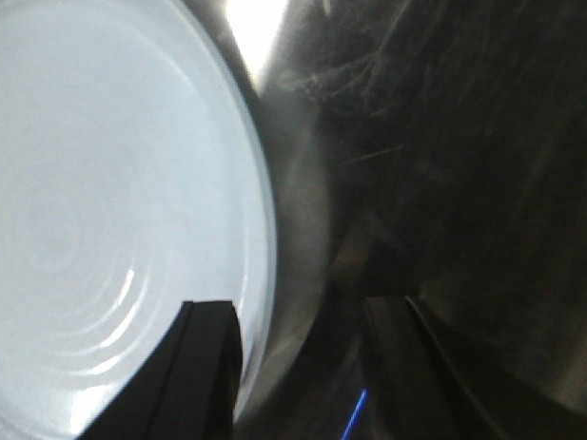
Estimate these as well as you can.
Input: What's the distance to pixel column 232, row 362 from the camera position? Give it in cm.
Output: Approximately 9.8cm.
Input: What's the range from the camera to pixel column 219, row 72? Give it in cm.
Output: Approximately 13.0cm.
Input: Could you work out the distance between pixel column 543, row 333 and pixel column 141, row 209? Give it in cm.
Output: Approximately 11.1cm.
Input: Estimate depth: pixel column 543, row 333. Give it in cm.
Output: Approximately 10.9cm.
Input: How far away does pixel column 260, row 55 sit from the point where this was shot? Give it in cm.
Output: Approximately 12.9cm.
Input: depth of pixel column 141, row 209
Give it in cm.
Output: Approximately 14.1cm.
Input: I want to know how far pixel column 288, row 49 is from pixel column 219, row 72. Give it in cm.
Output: Approximately 2.0cm.
